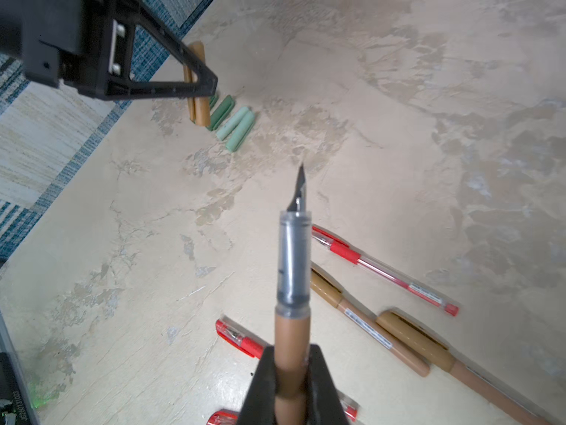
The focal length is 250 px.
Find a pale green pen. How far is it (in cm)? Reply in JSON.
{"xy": [233, 121], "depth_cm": 35.4}
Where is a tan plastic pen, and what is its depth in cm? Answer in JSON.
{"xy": [333, 295], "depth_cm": 22.8}
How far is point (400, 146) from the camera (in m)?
0.269
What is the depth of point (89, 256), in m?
0.371
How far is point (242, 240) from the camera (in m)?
0.293
